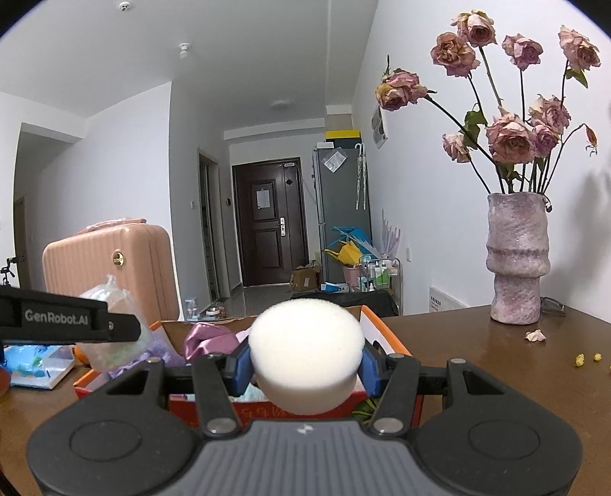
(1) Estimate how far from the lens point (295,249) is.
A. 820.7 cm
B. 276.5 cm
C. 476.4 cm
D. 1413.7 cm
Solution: C
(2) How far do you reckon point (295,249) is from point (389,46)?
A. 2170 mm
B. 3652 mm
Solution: B
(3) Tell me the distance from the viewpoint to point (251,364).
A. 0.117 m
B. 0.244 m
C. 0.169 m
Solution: A
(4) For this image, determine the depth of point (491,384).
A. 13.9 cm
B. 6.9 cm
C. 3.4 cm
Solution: B
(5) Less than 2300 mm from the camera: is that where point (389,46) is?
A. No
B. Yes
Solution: B
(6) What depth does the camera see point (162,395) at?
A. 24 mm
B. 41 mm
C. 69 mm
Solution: C
